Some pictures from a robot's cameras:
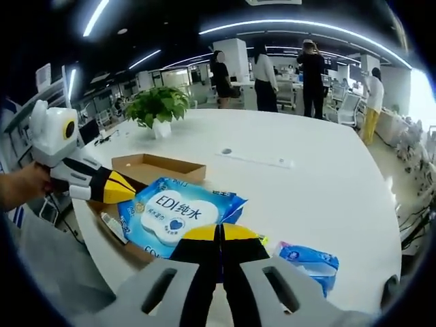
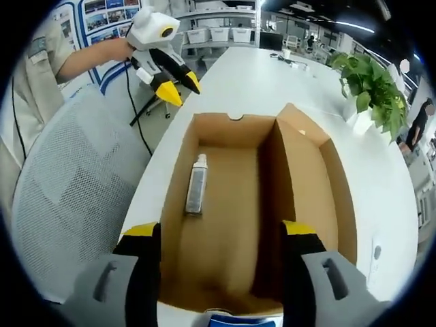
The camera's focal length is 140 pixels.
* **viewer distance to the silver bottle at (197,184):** 0.23 m.
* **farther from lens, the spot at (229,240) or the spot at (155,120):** The spot at (155,120).
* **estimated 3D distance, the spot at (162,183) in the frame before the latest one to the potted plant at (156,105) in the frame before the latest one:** 0.59 m.
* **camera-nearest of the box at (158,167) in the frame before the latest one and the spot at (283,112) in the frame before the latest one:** The box at (158,167) in the frame before the latest one.
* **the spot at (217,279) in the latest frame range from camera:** 0.16 m.
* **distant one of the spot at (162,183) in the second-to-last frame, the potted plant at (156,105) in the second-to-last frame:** The potted plant at (156,105) in the second-to-last frame.
